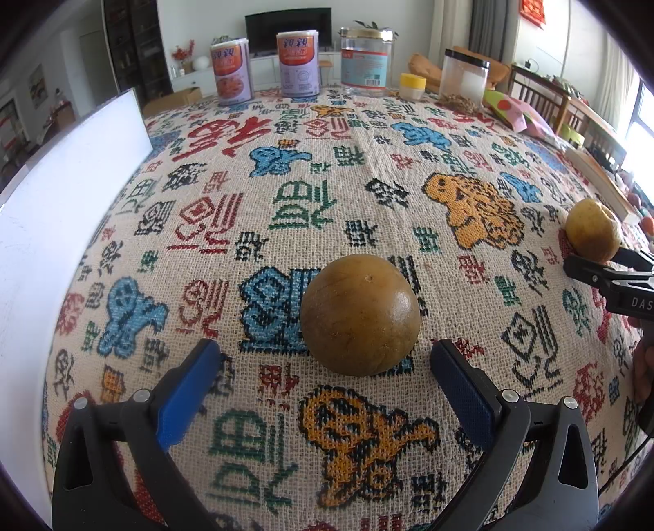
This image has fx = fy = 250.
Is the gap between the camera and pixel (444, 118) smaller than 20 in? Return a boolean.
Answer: True
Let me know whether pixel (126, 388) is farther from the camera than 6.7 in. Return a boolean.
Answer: False
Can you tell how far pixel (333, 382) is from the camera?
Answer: About 4.0 in.
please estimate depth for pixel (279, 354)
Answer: About 4.3 in.
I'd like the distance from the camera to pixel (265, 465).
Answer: About 3.1 in.
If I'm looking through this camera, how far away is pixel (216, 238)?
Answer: About 6.0 in.
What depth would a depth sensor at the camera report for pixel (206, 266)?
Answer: About 5.5 in.
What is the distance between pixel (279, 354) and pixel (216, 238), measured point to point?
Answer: About 3.5 in.
